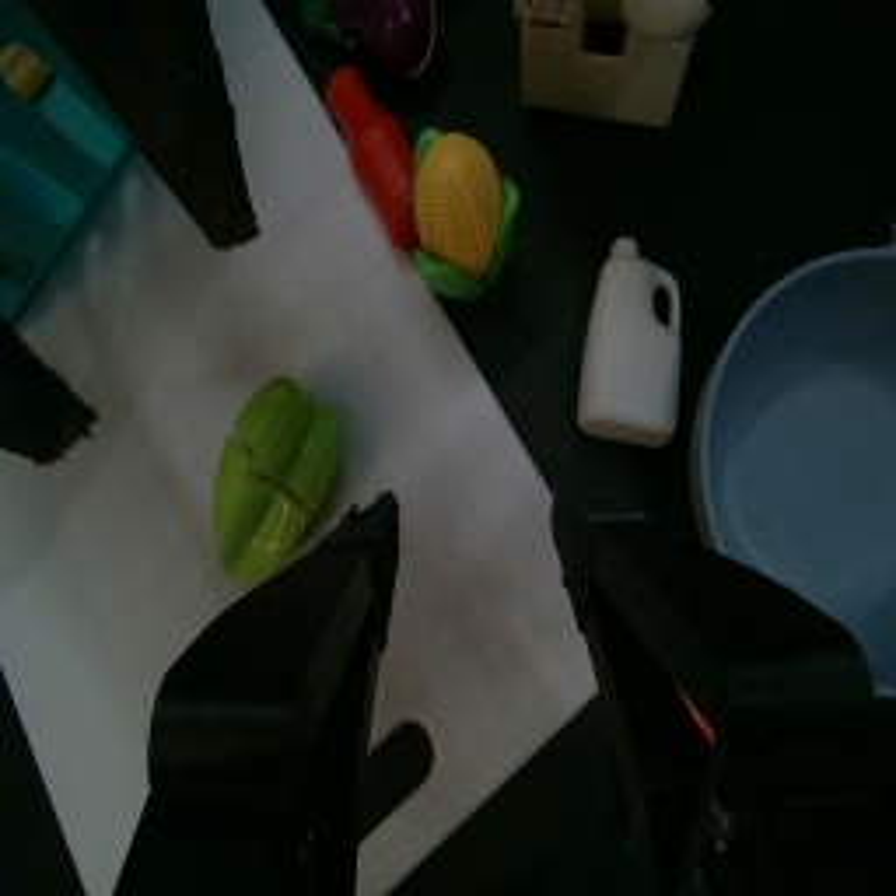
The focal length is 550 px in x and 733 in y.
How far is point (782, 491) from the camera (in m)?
0.240
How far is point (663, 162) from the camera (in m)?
0.261
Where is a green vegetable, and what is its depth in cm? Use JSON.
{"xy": [274, 474], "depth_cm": 23.4}
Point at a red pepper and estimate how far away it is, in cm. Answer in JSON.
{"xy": [365, 141], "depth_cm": 26.2}
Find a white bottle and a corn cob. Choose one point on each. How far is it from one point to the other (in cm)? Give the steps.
White bottle: pixel (635, 341), depth ≈ 23.4 cm
Corn cob: pixel (456, 201), depth ≈ 21.6 cm
Gap in the image plane ≈ 8.5 cm
Depth gap = 23.4 - 21.6 = 1.8 cm
Straight-line distance = √(gap in the image plane² + depth gap²) = √(8.5² + 1.8²) = 8.7 cm
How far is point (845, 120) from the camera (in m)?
0.250
